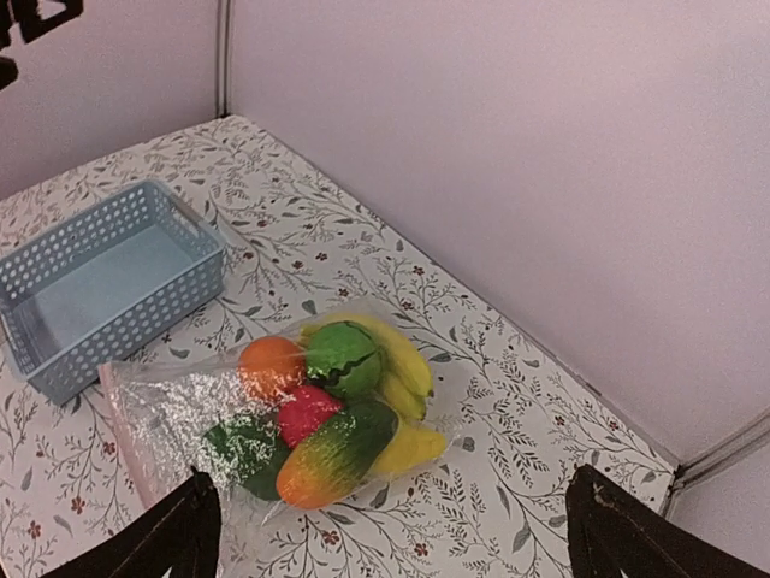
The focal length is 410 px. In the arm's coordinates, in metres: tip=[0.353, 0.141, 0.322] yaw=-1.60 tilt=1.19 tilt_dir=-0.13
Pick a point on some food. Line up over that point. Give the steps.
Food: at (325, 469)
Spot straight below the gripper: (318, 564)
Offset right in the picture ≈ -0.004 m
Offset up in the picture ≈ 0.072 m
Picture right, in the arm's axes = (cos(yaw), sin(yaw)) = (cos(-1.60), sin(-1.60)) = (-0.029, -1.000)
Picture up, in the arm's axes = (-sin(yaw), cos(yaw)) = (1.000, -0.029)
Move = offset right × picture right + offset up × picture up = -0.004 × (-0.029, -1.000) + 0.072 × (1.000, -0.029) = (0.072, 0.002) m
New position = tip + move = (0.353, 0.141) + (0.072, 0.002) = (0.425, 0.143) m
Length of the move = √(0.072² + 0.002²) = 0.072 m
Lined up already (within 0.02 m)? 0.072 ≥ 0.02, so no
